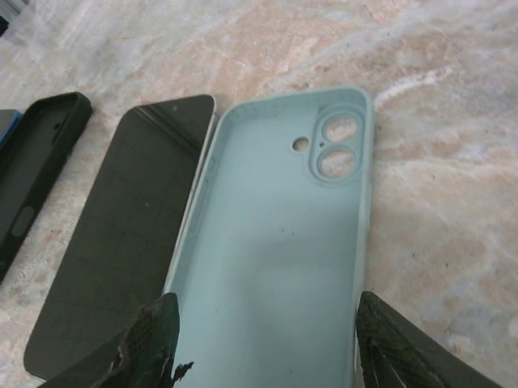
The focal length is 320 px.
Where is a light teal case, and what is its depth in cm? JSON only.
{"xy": [267, 271], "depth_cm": 12.4}
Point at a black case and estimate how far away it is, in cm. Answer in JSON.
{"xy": [36, 149], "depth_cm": 22.3}
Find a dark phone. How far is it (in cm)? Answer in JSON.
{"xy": [112, 272], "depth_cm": 14.2}
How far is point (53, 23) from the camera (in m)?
0.348
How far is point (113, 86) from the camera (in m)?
0.235
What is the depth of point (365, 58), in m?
0.155
